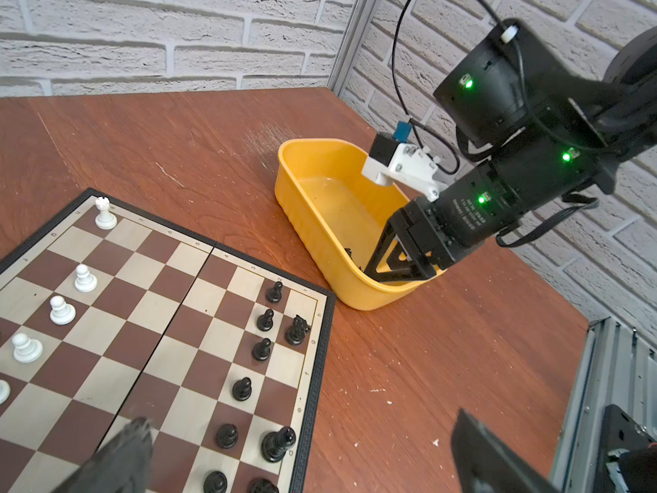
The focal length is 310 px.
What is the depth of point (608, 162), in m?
0.216
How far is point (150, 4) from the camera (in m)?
0.434
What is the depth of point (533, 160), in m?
0.234
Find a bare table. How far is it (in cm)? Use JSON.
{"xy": [393, 372], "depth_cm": 33.8}
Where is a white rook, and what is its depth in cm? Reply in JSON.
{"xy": [106, 214], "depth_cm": 30.1}
